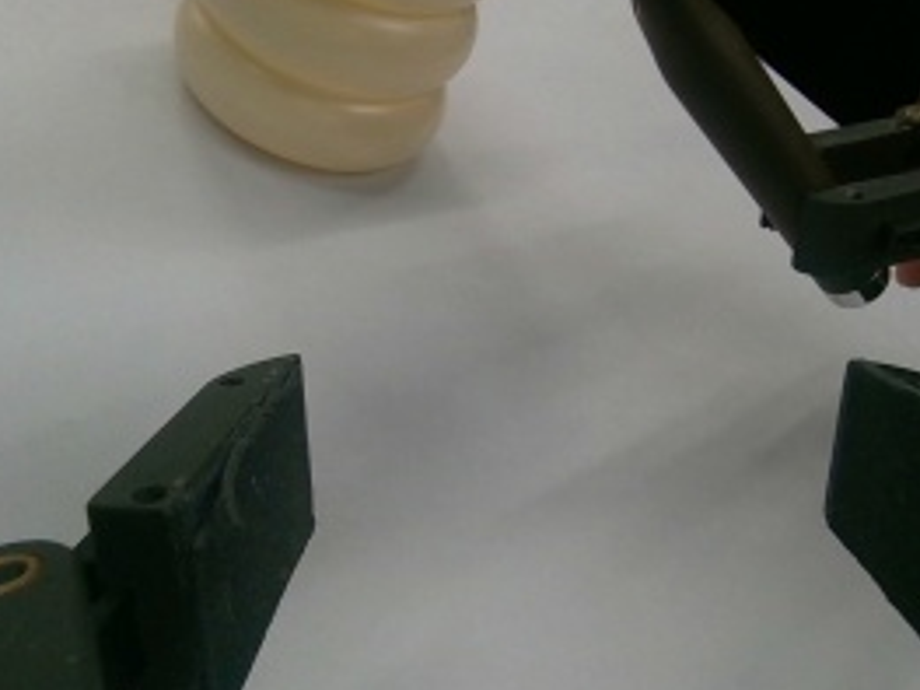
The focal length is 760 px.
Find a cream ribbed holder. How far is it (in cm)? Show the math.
Pixel: (320, 54)
Edge pixels: (183, 73), (453, 73)
Size in the image = 453 - 183 = 270 px
Real size ~ 9.4 cm
Depth = focal length * real size / size in the image = 760 * 9.4 / 270 = 26.5 cm
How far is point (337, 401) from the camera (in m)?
0.223
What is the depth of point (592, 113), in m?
0.405
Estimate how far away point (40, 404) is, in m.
0.186
